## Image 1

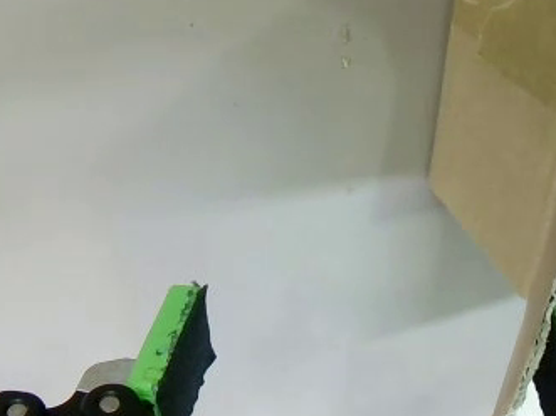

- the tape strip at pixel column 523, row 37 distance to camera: 21cm.
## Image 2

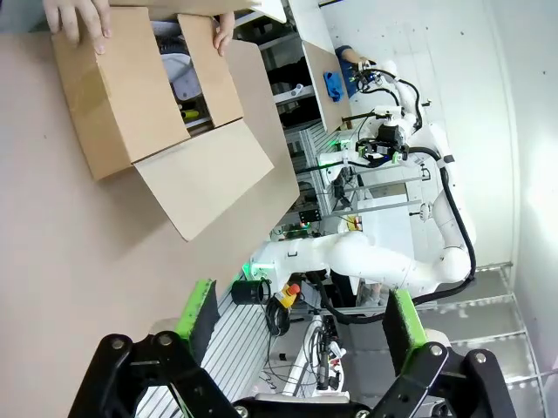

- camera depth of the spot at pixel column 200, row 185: 49cm.
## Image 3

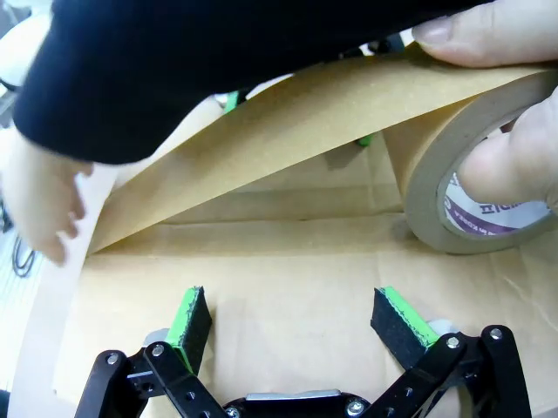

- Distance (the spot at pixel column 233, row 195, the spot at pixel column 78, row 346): 24cm.
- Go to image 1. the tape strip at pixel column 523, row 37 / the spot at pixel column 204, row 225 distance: 18cm.
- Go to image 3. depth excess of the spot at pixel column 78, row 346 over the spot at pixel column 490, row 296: 5cm.
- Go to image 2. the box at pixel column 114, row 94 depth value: 35cm.
